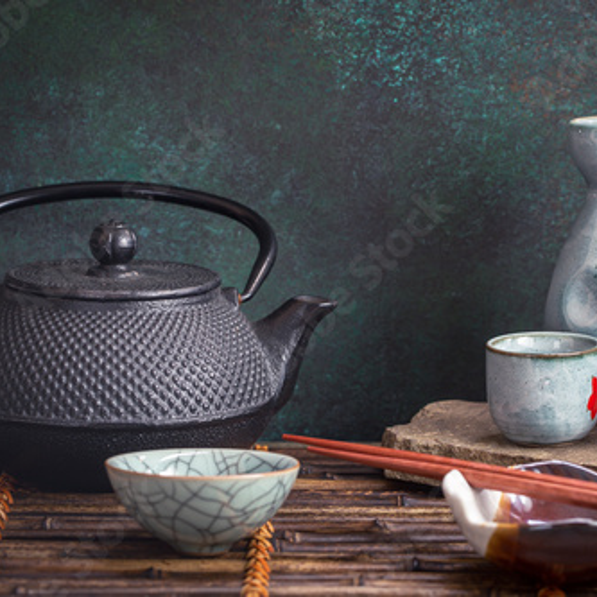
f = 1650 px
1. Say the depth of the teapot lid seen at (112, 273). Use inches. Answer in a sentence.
The teapot lid seen at (112, 273) appears at a camera distance of 29.2 inches.
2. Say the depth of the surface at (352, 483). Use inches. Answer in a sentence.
The surface at (352, 483) appears at a camera distance of 30.4 inches.
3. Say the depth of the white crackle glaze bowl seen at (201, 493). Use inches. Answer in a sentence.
The white crackle glaze bowl seen at (201, 493) appears at a camera distance of 25.3 inches.
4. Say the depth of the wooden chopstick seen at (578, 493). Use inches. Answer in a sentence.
The wooden chopstick seen at (578, 493) appears at a camera distance of 25.4 inches.
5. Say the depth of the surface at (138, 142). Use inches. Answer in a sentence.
The surface at (138, 142) appears at a camera distance of 33.4 inches.
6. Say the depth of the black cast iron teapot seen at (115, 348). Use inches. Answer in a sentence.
The black cast iron teapot seen at (115, 348) appears at a camera distance of 27.9 inches.
